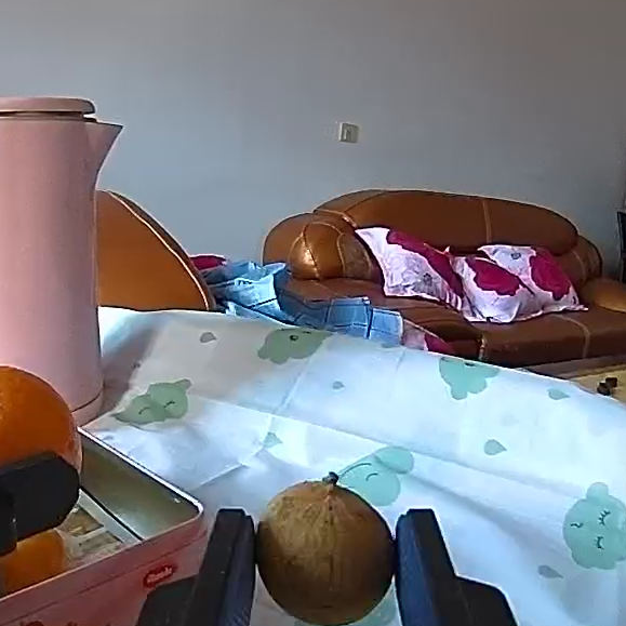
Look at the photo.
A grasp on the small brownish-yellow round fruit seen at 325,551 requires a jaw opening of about 27 millimeters.
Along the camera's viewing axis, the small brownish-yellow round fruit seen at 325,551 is 113 millimeters out.
